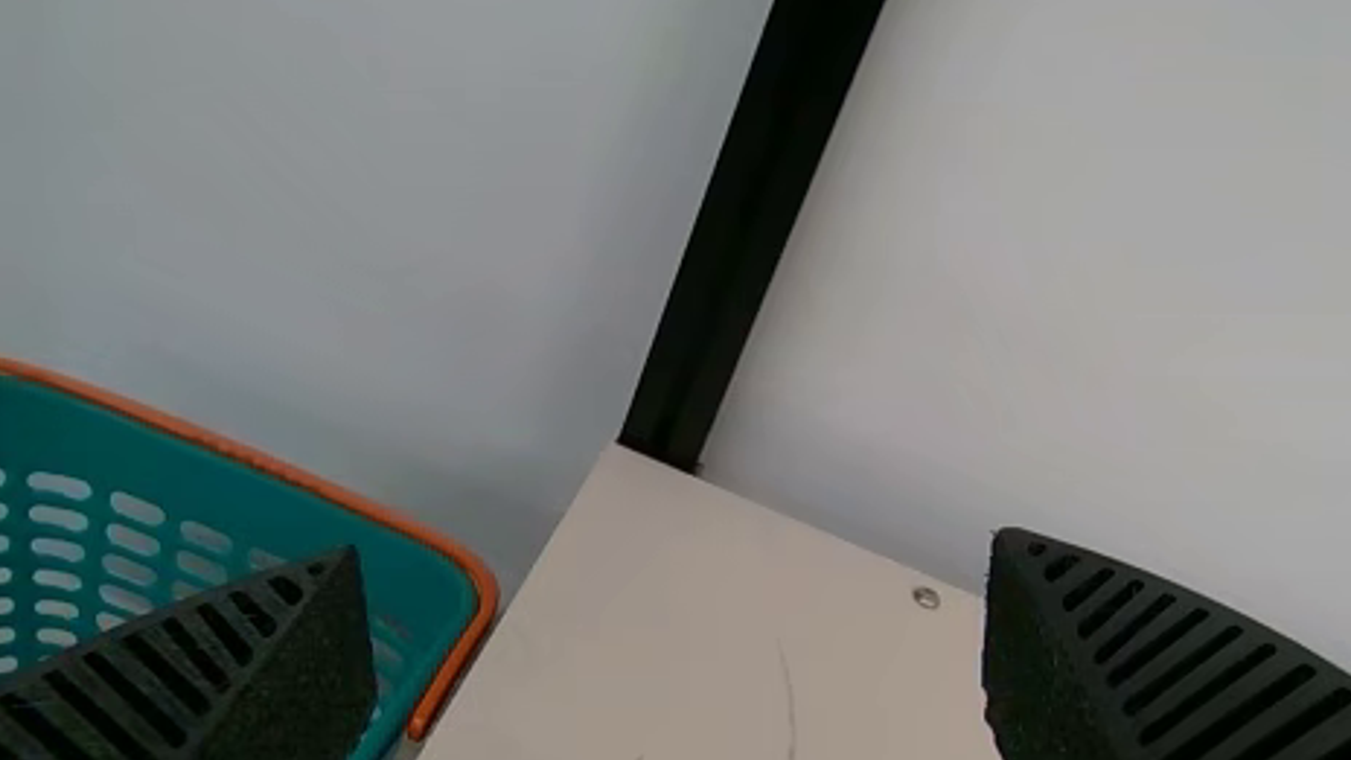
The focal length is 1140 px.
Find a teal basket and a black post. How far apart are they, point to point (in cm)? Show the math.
Teal basket: at (181, 493), depth ≈ 50.1 cm
Black post: at (778, 161), depth ≈ 46.6 cm
Gap in the image plane ≈ 29.6 cm
Depth gap = 50.1 − 46.6 = 3.5 cm
Total distance = √(gap in the image plane² + depth gap²) = √(29.6² + 3.5²) = 29.8 cm
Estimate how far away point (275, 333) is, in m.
0.603
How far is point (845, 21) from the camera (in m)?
0.436
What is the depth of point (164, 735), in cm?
9.8
